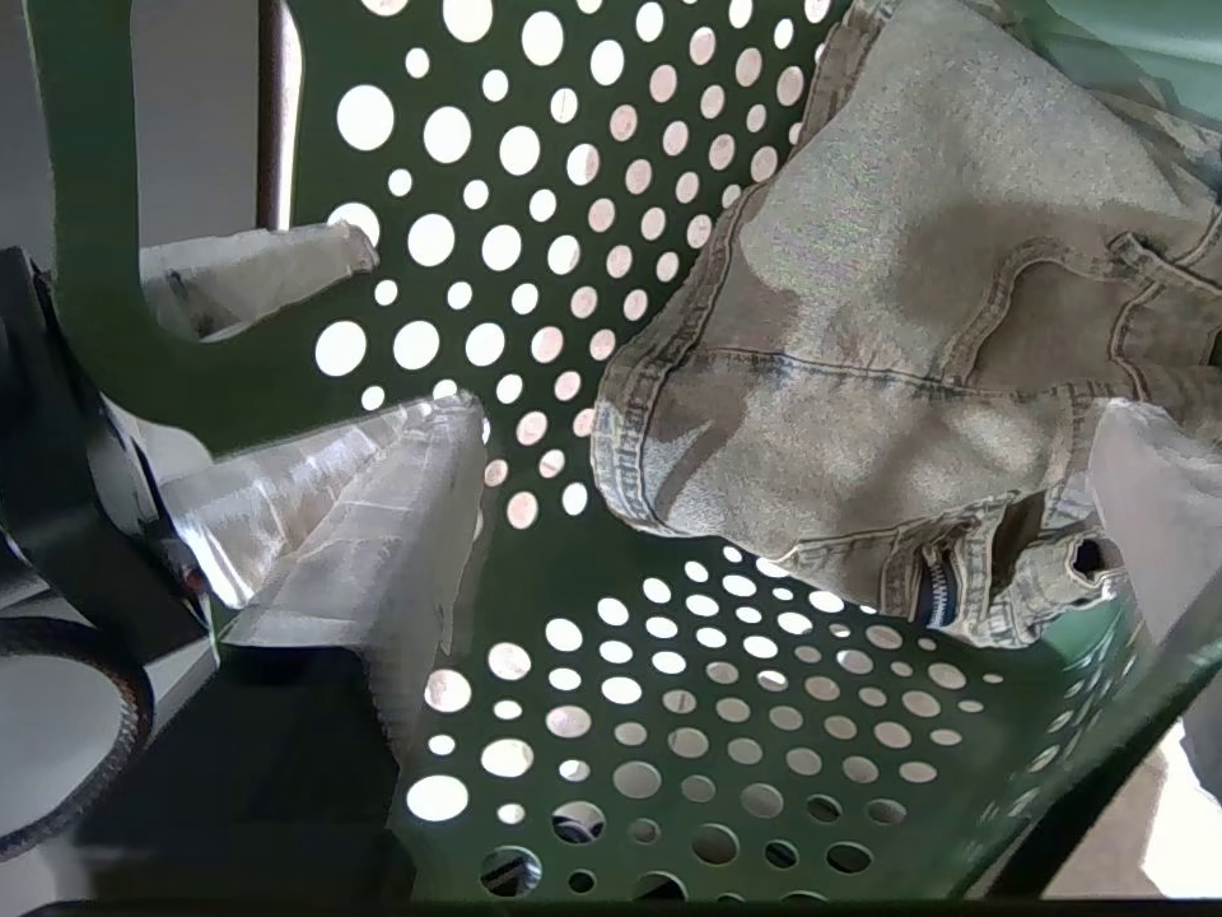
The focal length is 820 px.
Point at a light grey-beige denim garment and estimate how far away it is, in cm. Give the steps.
Location: (998, 252)
Edge pixels: (844, 597), (1063, 76)
Size in pixels = sqrt((1063 - 844)^2 + (597 - 76)^2) = 565 px
True size: about 22.6 cm
Depth = focal length * true size / size in pixels = 820 * 22.6 / 565 = 32.8 cm
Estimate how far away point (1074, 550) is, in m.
0.31
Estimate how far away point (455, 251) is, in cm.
25.8
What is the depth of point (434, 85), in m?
0.24
